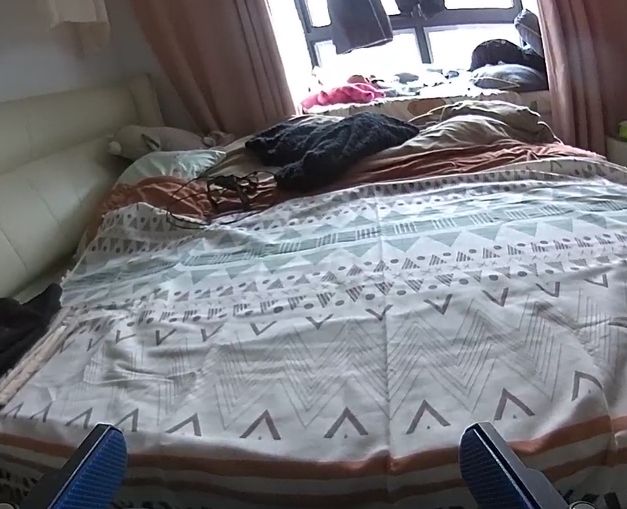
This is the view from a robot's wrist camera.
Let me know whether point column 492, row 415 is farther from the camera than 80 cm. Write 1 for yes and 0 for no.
0
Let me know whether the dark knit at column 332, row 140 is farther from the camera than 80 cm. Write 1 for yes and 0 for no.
1
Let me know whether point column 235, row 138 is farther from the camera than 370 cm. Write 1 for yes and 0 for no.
0
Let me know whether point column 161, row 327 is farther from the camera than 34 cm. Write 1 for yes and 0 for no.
1
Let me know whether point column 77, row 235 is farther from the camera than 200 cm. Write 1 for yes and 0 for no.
0
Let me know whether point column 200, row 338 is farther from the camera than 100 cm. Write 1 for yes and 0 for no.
0
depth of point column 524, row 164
99.3 cm.
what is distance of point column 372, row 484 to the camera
29.3 cm.
